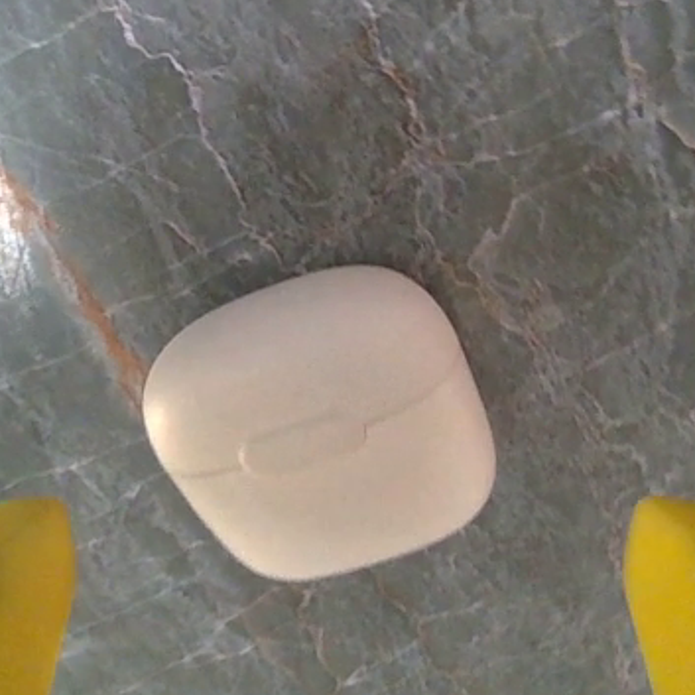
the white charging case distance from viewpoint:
10 cm
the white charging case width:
4 cm
